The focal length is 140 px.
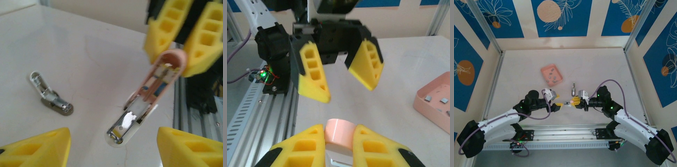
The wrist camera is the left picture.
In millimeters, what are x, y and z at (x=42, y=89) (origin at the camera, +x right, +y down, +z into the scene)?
(-135, 13, 266)

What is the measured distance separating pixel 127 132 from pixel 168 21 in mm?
111

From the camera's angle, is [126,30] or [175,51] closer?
[175,51]

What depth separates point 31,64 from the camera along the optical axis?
1.216ft

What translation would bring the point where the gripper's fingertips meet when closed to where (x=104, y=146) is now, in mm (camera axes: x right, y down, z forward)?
(-14, 77, 147)

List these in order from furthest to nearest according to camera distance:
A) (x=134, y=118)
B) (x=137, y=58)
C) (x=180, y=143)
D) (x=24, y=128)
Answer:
1. (x=137, y=58)
2. (x=24, y=128)
3. (x=134, y=118)
4. (x=180, y=143)

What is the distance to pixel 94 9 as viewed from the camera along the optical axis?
0.679 m

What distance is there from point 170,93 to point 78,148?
0.258 metres

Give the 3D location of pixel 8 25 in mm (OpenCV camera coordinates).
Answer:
(-388, -218, 509)

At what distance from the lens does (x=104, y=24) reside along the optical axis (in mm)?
625

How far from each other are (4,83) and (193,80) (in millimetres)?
473

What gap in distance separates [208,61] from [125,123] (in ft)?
0.301

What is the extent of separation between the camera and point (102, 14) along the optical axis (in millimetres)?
681

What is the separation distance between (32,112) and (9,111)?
4.4cm

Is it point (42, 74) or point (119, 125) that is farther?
point (42, 74)

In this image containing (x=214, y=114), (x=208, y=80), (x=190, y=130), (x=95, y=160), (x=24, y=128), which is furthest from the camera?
(x=208, y=80)

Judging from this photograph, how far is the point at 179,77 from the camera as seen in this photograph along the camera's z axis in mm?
411

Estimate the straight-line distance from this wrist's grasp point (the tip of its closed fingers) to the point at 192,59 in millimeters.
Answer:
81

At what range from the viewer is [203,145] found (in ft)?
0.225

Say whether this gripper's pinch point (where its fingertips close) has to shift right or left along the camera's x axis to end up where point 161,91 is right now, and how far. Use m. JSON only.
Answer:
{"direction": "right", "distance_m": 0.044}

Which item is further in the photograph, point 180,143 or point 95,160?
point 95,160

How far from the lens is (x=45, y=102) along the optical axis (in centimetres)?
27.2

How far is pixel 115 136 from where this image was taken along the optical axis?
0.460 ft

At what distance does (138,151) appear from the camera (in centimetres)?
24.2

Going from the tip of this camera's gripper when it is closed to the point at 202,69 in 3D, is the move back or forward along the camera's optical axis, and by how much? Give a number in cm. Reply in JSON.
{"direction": "forward", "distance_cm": 2.6}

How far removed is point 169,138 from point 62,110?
0.237 m

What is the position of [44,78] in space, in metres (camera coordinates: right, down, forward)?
(-0.167, -0.011, 0.339)
